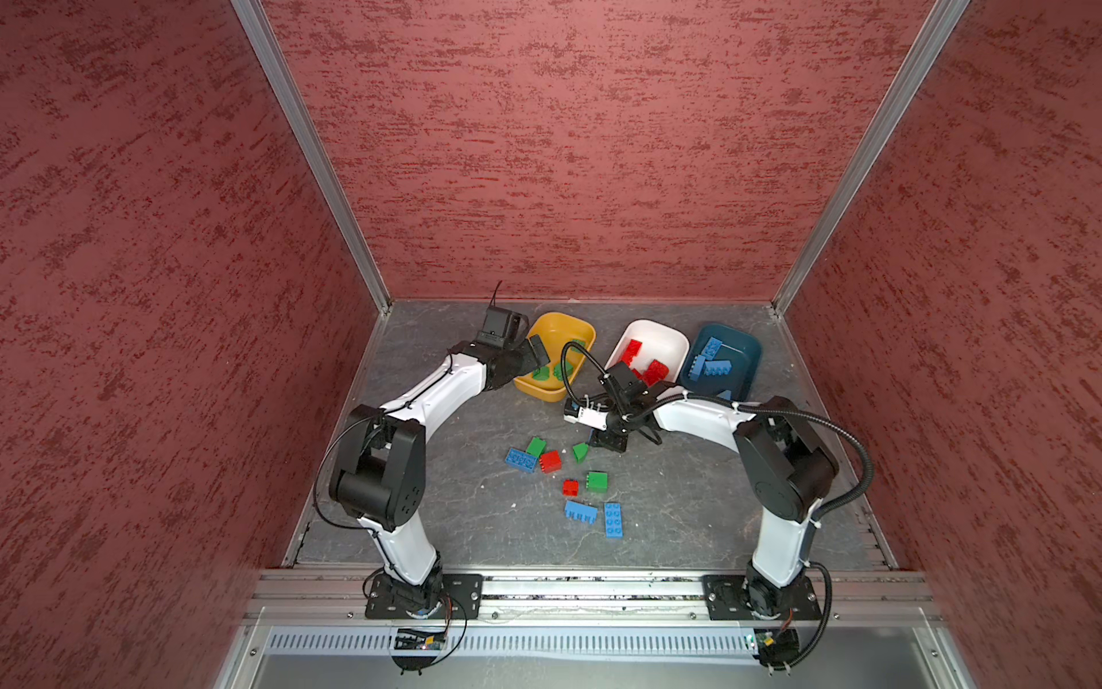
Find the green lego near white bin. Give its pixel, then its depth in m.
(559, 369), 0.826 m
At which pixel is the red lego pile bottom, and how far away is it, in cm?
(551, 462), 91.8 cm
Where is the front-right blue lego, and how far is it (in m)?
(712, 367), 1.051 m
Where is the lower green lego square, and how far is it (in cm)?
(596, 482), 87.7 cm
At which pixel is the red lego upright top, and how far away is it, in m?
(655, 372), 1.050 m
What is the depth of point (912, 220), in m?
0.805
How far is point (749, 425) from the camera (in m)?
0.535
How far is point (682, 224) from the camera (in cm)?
105.9
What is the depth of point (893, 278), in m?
0.850
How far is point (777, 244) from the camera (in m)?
1.107
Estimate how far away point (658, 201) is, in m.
1.004
